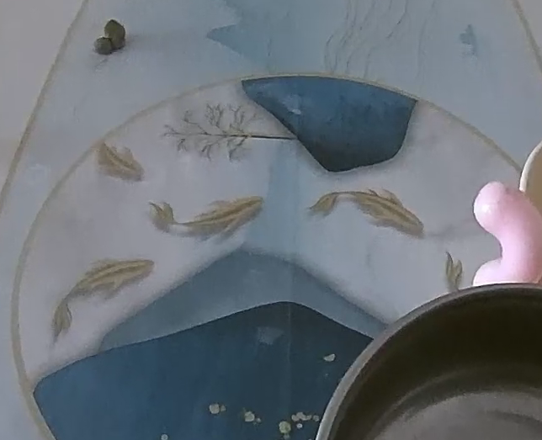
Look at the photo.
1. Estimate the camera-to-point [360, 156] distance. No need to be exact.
0.31 meters
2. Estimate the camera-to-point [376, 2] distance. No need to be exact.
0.40 meters
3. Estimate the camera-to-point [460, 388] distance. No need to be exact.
0.18 meters
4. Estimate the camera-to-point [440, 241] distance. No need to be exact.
0.27 meters
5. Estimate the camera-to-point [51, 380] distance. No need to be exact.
0.24 meters
